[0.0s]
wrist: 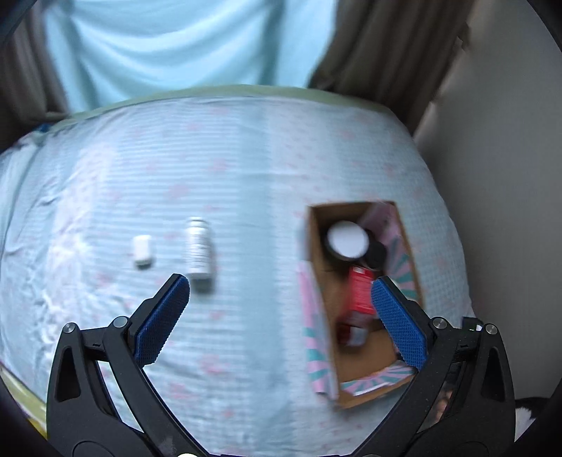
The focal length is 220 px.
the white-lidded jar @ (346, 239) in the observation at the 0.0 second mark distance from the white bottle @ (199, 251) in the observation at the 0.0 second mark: 25.4 centimetres
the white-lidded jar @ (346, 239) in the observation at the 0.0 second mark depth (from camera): 36.7 centimetres
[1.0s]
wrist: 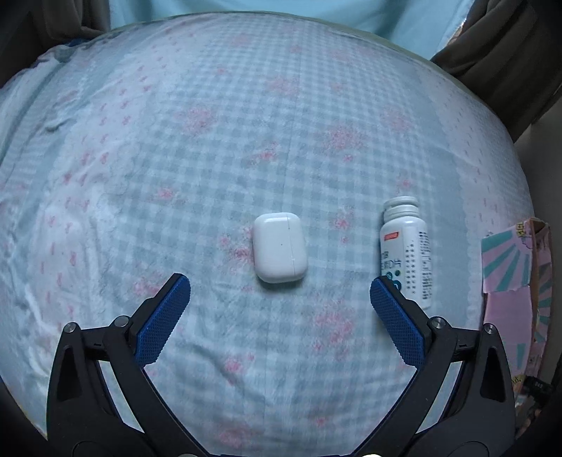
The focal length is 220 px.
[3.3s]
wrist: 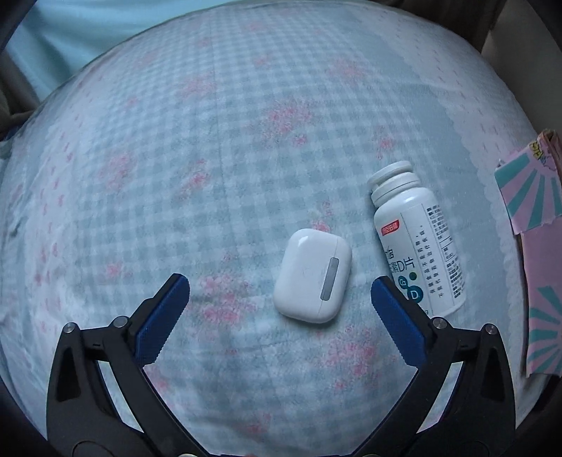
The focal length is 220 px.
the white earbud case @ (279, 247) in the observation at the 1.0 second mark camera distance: 17.4 centimetres
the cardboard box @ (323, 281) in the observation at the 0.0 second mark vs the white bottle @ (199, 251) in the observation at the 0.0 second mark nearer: The cardboard box
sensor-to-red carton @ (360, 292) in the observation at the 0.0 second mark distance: 31.8 centimetres
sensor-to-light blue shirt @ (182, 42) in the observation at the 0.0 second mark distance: 59.1 centimetres
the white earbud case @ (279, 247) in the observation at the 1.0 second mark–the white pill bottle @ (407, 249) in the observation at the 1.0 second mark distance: 11.2 centimetres
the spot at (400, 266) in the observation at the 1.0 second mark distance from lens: 16.4 centimetres
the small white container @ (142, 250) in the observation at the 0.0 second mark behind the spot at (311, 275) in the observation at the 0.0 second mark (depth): 5.2 centimetres
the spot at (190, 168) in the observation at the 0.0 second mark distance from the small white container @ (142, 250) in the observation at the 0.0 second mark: 21.8 centimetres
